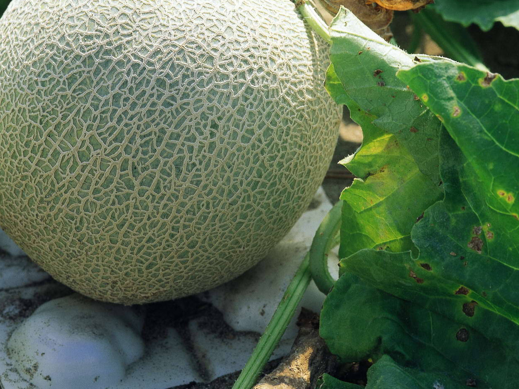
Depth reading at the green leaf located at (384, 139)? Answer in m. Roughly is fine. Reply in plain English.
Around 0.41 m.

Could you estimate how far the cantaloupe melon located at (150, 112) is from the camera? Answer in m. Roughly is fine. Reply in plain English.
0.39 m, roughly.

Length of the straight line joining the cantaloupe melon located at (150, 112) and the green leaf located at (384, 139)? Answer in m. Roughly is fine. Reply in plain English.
The distance is about 0.09 m.

